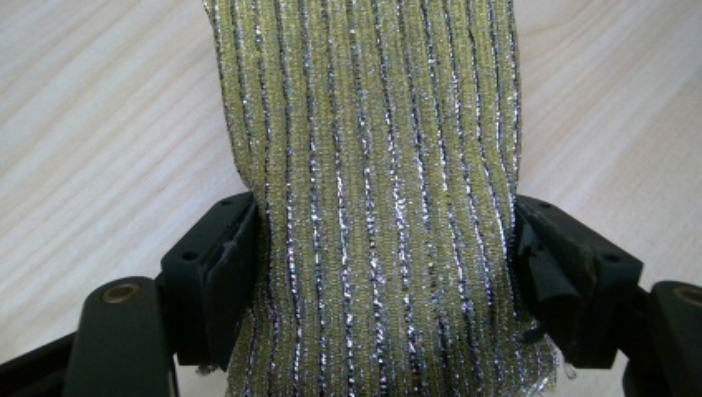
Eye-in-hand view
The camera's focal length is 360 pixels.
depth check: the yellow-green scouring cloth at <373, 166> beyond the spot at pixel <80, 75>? No
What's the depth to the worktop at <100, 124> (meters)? 0.132 meters.
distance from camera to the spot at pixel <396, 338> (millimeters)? 78 millimeters from the camera.
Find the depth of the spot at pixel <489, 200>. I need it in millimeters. I'd estimate 87 millimeters.
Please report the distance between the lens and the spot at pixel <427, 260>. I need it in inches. It's 3.2 inches away.
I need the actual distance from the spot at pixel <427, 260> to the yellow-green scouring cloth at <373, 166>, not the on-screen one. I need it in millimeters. Around 25 millimeters.
